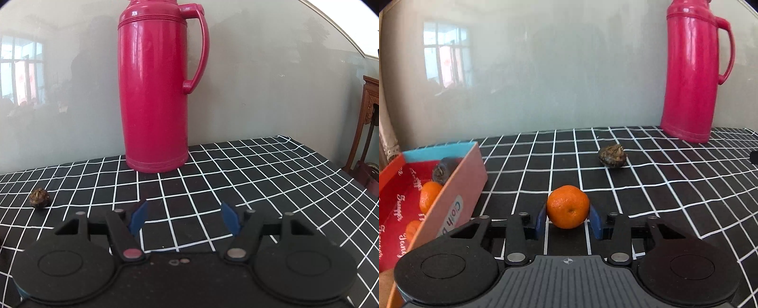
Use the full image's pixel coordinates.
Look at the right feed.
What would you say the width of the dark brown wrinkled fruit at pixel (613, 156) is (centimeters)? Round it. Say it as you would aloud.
four centimetres

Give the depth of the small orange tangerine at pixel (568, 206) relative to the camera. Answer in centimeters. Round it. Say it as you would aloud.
fourteen centimetres

